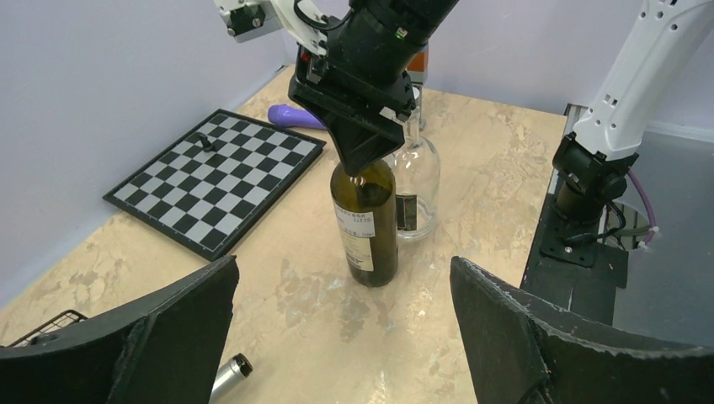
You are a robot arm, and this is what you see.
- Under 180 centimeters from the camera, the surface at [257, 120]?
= yes
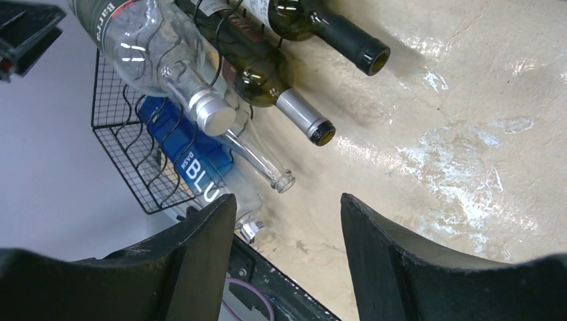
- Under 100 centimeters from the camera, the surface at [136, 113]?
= yes
